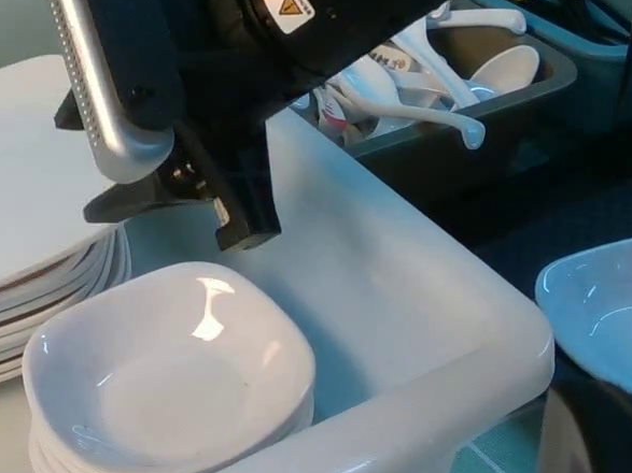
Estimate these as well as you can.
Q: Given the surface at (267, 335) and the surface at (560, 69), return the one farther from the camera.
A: The surface at (560, 69).
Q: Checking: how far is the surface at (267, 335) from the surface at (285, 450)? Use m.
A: 0.147 meters.
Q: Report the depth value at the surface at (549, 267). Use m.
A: 0.589 meters.
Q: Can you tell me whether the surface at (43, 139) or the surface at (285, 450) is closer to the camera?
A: The surface at (285, 450).
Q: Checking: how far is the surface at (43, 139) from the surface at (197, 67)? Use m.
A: 0.282 meters.
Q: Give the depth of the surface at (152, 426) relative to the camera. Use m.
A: 0.454 meters.
